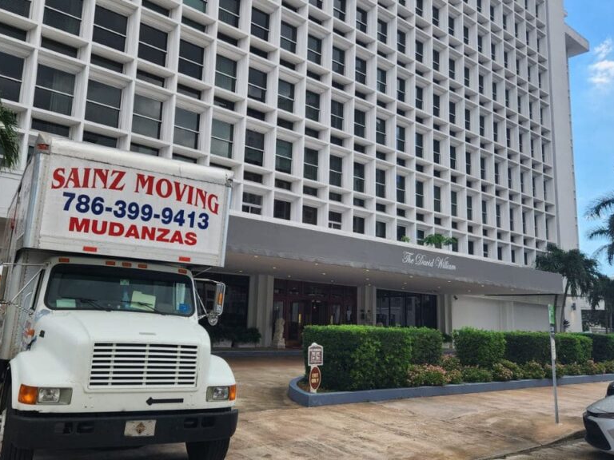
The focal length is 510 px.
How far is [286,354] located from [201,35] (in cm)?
1608

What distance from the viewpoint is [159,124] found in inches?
948

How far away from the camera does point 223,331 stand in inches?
942

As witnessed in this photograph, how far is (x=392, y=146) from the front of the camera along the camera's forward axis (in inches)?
1339

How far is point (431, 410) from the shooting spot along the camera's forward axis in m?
11.4

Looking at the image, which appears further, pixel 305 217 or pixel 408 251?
pixel 305 217

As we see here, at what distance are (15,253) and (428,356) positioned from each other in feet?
35.4

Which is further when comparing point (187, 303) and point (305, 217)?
point (305, 217)

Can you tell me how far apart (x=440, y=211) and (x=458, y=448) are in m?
30.2

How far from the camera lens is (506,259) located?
4165 centimetres

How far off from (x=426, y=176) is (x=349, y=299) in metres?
11.1

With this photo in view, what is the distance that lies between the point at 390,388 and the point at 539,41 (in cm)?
4904

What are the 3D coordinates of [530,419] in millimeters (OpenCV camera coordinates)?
(4681, 3984, 11004)

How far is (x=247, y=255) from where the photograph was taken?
18070 millimetres

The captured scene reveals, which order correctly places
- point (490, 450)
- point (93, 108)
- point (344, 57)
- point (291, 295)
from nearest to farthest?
point (490, 450), point (93, 108), point (291, 295), point (344, 57)

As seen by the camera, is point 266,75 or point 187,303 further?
point 266,75

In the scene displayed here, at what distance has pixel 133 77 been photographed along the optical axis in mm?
22642

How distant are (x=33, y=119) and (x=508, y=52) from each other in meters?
40.6

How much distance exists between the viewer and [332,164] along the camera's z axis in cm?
3134

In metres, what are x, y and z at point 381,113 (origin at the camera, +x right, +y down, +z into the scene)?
(4.90, -7.65, 34.07)

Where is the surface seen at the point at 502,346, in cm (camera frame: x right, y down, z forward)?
(599, 357, 1605)

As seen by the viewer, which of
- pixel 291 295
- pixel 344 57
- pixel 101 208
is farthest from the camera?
pixel 344 57

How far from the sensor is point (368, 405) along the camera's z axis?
11440mm
